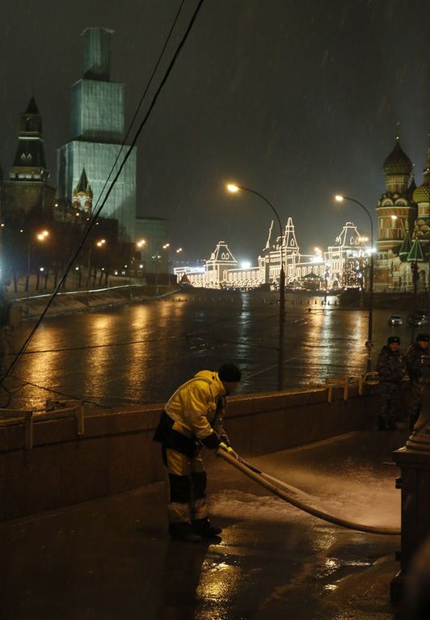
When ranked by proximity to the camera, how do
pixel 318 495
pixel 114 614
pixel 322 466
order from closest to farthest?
pixel 114 614 < pixel 318 495 < pixel 322 466

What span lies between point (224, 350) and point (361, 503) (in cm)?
3554

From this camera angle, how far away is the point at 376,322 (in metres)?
70.6

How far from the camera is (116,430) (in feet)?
30.3

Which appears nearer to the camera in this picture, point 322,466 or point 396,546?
point 396,546

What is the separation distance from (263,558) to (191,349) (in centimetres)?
3699

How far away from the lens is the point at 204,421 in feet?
24.0

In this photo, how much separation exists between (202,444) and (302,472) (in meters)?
3.57

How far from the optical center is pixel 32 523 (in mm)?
8094

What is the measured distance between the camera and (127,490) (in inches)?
373

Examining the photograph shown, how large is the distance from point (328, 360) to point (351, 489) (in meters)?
31.7

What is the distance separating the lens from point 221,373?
296 inches

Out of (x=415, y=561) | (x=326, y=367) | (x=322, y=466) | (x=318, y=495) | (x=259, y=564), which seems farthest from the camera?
(x=326, y=367)

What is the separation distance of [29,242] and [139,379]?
43.2m

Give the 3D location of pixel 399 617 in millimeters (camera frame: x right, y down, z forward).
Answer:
(1184, 1974, 5574)

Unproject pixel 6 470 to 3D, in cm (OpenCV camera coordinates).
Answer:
(-195, 150, 812)

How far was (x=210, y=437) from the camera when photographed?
7309mm

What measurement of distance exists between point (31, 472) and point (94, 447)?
845 mm

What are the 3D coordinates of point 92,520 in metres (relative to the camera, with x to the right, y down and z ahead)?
(-1.16, 1.99, 8.21)

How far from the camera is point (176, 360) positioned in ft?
130

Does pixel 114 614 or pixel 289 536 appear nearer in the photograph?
pixel 114 614

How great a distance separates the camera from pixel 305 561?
23.0ft

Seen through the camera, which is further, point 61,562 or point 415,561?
point 61,562
